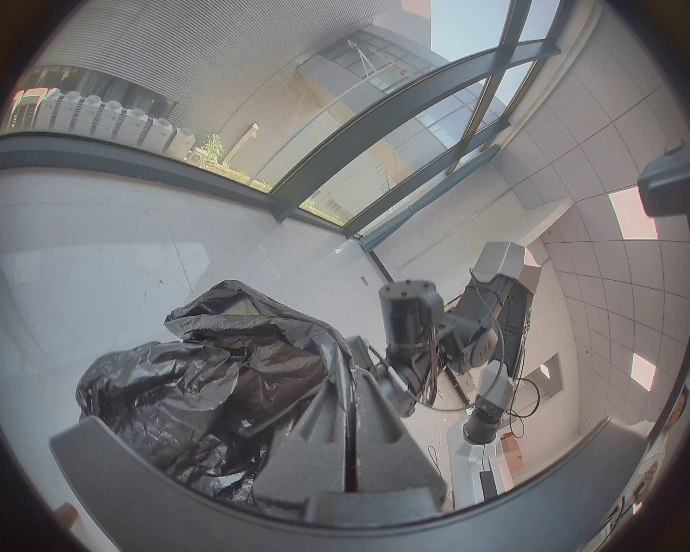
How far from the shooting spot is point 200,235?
513 mm

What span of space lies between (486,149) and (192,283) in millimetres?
3849

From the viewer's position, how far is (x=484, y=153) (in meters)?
2.227

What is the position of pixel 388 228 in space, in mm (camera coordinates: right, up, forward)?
(683, 750, 2838)

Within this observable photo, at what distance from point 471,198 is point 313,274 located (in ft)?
9.983

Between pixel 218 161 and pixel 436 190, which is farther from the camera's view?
pixel 436 190

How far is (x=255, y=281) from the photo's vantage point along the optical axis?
62.5 cm

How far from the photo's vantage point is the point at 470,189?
2592 millimetres

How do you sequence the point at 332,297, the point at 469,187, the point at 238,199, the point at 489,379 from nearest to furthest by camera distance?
the point at 489,379 → the point at 238,199 → the point at 332,297 → the point at 469,187

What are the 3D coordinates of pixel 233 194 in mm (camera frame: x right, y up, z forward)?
(-510, 376, 742)

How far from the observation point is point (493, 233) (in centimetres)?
252.3

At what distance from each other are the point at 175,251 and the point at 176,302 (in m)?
0.157

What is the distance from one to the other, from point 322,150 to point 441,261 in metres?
2.579

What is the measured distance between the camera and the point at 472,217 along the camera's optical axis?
103.30 inches

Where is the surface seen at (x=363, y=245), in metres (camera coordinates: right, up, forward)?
(0.302, 0.472, 2.919)

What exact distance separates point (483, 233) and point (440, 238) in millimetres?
745

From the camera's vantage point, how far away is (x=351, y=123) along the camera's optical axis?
834 millimetres

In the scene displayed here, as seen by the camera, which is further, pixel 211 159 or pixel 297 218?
pixel 297 218

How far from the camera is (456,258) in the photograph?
107.44 inches

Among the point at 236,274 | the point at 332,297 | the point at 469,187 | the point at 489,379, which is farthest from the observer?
the point at 469,187

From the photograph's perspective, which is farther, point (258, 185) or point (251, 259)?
point (258, 185)

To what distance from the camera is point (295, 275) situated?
0.876 metres

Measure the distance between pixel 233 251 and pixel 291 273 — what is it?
297 millimetres
